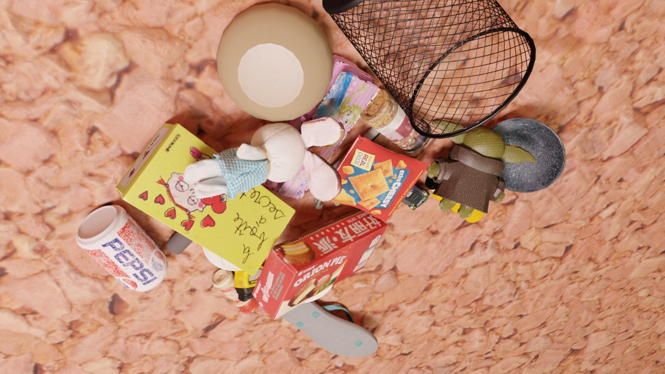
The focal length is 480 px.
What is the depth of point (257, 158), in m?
0.58
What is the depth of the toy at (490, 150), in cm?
78.9
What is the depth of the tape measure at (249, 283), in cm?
85.9
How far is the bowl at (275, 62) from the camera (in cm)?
60.4
